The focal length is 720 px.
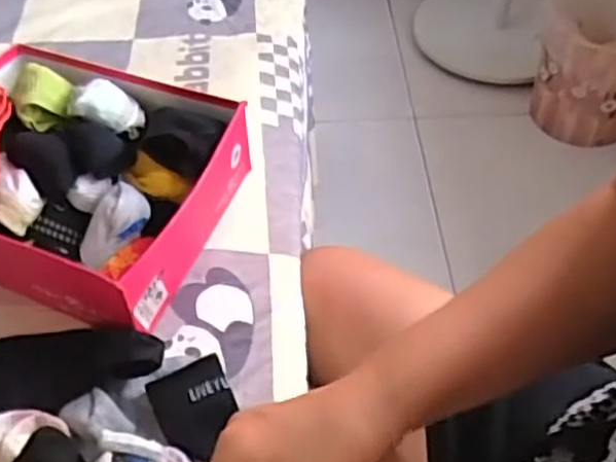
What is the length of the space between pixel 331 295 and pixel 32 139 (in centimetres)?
34.8

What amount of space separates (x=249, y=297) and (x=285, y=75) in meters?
0.34

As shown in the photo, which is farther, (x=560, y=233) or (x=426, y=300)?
(x=426, y=300)

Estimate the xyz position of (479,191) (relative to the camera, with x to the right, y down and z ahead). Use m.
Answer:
(0.350, -0.085, 1.537)

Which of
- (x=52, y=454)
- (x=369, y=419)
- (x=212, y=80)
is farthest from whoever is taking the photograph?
(x=212, y=80)

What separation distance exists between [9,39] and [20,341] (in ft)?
1.69

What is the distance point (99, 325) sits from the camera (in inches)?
26.72

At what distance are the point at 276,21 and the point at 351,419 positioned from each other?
729 millimetres

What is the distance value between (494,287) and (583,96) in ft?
3.46

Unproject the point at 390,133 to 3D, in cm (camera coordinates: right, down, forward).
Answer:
(16.8, -20.4, 150.6)

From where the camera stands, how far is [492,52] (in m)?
1.58

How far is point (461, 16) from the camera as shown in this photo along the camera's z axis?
1.64m

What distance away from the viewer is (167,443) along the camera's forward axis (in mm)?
606

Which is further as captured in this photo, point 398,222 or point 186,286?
point 398,222

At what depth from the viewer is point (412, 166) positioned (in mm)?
1519

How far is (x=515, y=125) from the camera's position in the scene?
5.062ft

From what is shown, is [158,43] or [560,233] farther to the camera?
[158,43]

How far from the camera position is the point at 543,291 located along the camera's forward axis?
1.361ft

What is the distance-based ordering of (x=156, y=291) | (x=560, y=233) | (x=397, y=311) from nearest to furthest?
(x=560, y=233) → (x=156, y=291) → (x=397, y=311)

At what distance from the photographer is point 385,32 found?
5.446 feet

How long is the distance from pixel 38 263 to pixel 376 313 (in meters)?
0.33

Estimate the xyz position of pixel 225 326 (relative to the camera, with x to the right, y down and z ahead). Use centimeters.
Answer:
(-8.0, 9.0, 69.8)

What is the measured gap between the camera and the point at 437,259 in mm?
1512
